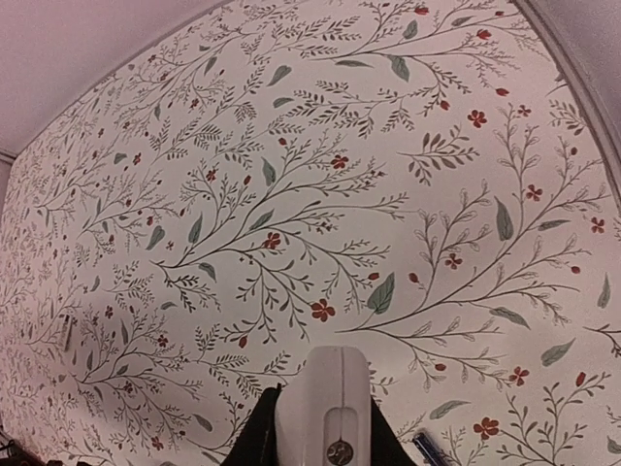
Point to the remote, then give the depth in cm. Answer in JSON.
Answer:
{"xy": [431, 449], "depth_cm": 20.3}

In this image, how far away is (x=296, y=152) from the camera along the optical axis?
302 mm

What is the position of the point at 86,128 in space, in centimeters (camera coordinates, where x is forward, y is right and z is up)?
(47.5, -39.9, 18.3)

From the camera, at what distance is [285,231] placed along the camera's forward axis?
0.29m

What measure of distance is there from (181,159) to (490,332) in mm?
352

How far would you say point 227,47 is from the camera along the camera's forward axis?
37.8cm

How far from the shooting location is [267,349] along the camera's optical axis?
27.0 cm

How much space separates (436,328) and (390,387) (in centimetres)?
5.7

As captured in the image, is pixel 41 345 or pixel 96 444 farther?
pixel 41 345

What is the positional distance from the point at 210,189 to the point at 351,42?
216 millimetres

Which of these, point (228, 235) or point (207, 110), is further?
point (207, 110)

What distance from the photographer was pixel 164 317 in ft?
1.04

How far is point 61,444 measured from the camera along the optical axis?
0.35 metres

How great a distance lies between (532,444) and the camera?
0.581ft

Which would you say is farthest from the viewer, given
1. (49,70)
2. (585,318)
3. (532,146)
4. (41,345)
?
(49,70)

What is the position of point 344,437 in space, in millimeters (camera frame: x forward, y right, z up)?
(57, 6, -41)

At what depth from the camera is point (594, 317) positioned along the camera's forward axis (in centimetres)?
18.2

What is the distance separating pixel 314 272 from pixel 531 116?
0.23 meters
